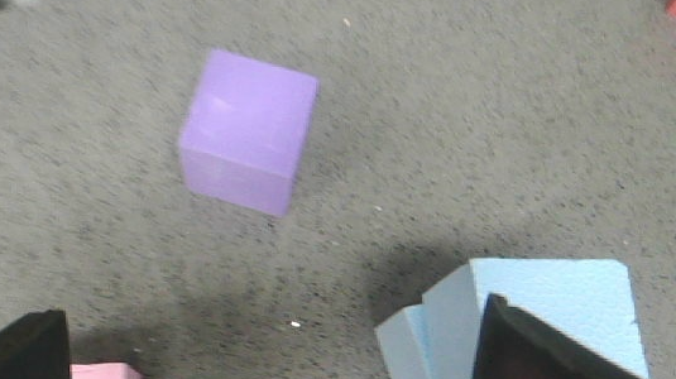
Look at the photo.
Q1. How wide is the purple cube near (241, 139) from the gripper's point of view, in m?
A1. 0.059 metres

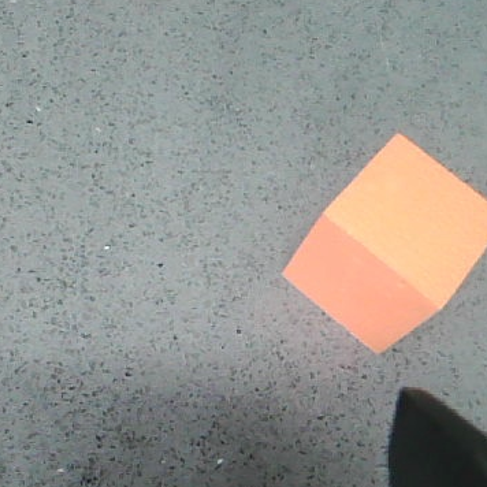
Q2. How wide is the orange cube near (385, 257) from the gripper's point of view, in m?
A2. 0.059 metres

